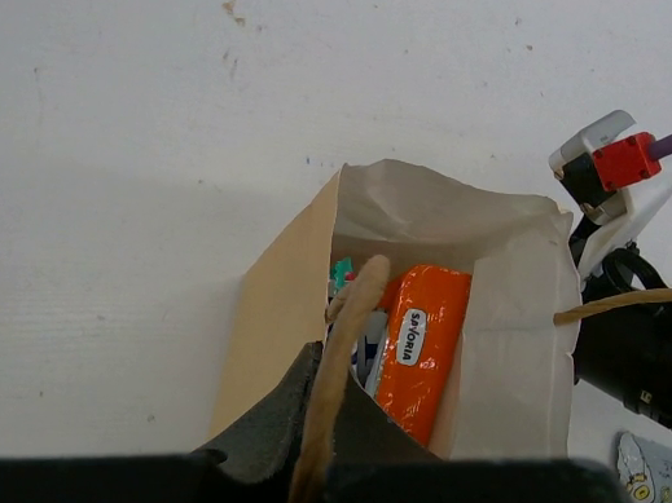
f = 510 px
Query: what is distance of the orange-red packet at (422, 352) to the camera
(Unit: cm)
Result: 19.8 centimeters
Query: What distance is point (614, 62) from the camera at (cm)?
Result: 49.0 centimeters
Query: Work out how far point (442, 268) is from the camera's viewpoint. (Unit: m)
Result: 0.206 meters
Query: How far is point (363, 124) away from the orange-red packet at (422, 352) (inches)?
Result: 9.4 inches
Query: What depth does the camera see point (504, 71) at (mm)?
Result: 446 millimeters
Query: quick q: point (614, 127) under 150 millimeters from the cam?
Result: no
